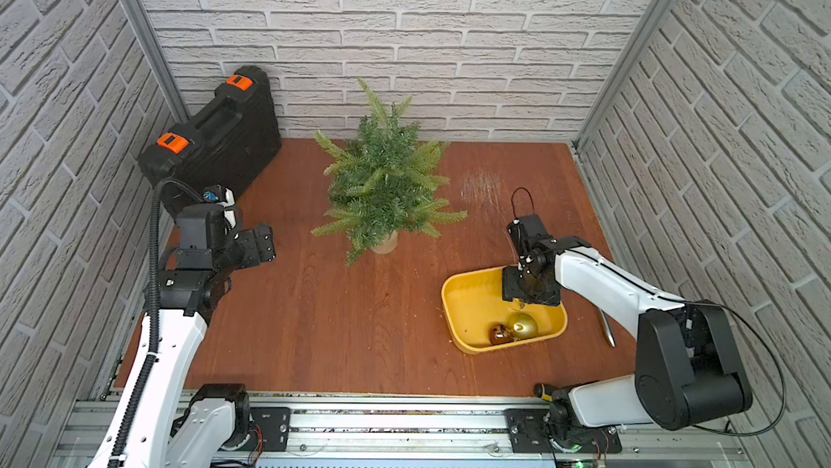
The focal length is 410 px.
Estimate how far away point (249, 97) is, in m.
0.961
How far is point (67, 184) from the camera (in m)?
0.742
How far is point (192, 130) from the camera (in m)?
0.861
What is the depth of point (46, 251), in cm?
69.6
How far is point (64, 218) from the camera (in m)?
0.736
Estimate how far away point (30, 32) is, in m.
0.654
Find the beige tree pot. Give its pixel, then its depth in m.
(390, 242), 0.967 m
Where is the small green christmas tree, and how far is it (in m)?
(384, 184), 0.841 m
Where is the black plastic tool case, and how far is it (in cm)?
(235, 134), 95.5 cm
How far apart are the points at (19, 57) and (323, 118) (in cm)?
70.6
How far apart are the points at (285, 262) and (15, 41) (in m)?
0.643
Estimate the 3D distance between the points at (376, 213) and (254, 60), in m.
0.560
